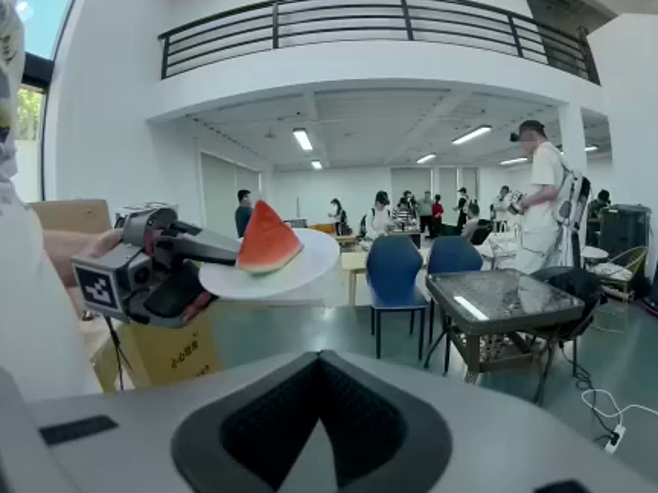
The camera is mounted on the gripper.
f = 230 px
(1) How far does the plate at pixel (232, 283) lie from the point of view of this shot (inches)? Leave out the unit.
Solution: 8.4
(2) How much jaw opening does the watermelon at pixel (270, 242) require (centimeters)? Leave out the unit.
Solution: 6.5
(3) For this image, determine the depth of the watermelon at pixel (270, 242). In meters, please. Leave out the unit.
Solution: 0.232
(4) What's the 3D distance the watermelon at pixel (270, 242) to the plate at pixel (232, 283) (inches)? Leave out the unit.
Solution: 2.2
